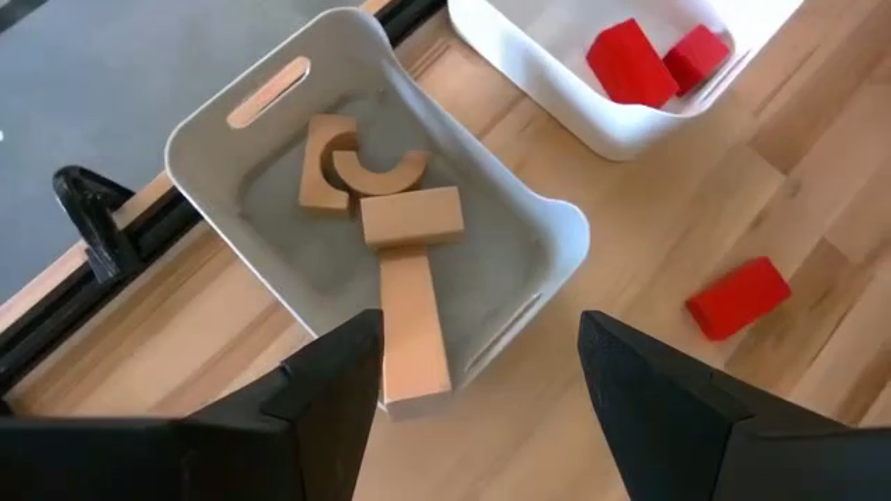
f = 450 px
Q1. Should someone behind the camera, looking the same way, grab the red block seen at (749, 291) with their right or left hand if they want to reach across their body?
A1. left

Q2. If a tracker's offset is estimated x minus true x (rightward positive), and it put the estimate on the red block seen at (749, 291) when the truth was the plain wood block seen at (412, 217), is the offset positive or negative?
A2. positive

